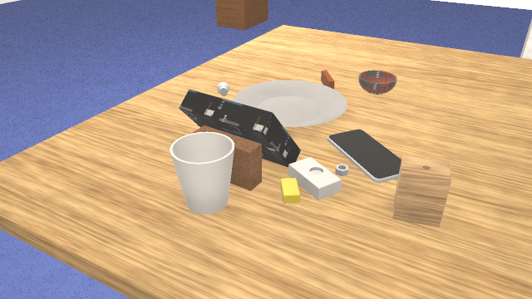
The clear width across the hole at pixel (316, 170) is 21 millimeters.
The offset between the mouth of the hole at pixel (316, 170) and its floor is 6 millimeters.
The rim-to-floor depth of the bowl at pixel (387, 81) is 30 millimeters.
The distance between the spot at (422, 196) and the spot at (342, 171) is 146 millimeters.
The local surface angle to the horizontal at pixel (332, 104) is 22°.
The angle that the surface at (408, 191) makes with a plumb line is 0°.
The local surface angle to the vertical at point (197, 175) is 8°.
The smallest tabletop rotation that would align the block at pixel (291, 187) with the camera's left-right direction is 86°.
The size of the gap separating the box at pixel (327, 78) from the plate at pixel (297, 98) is 16 millimeters.
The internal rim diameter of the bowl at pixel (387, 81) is 79 millimeters.
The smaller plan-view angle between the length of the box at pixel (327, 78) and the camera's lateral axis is 83°.
